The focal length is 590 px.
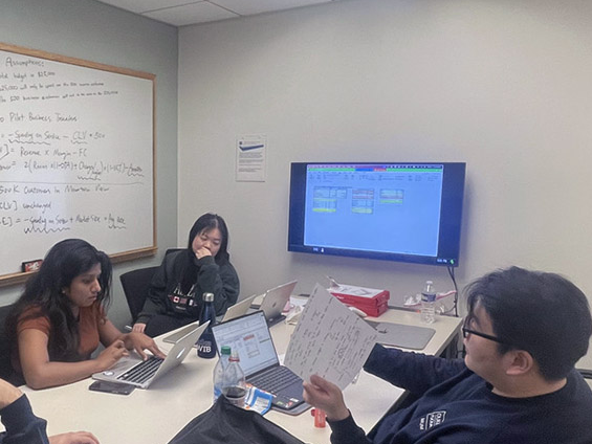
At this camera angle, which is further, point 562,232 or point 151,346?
point 562,232

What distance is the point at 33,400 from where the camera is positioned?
5.45 feet

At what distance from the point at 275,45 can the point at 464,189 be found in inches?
59.4

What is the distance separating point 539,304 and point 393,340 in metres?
1.32

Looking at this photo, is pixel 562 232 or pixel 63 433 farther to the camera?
pixel 562 232

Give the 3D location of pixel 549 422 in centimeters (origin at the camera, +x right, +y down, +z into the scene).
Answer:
(51, 42, 127)

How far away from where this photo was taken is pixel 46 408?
160cm

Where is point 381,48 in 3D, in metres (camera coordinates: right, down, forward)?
(0.47, -0.98, 3.66)

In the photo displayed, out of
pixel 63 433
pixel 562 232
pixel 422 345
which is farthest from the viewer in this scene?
pixel 562 232

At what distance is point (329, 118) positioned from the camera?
3812 mm

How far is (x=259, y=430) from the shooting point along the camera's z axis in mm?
1338

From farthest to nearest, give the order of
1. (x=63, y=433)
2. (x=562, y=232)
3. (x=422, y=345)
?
(x=562, y=232), (x=422, y=345), (x=63, y=433)

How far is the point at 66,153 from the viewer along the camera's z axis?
131 inches

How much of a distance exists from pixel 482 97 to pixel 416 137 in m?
0.38

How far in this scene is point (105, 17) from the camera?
11.9 ft

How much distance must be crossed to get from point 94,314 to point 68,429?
882 mm

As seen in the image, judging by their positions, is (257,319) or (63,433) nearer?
(63,433)

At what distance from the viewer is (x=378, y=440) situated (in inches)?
65.8

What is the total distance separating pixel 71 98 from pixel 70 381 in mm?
2043

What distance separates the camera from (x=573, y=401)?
1301mm

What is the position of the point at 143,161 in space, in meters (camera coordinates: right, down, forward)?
(-1.05, -0.41, 3.95)

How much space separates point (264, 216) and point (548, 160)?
167 cm

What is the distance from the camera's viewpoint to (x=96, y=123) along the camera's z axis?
11.6 feet
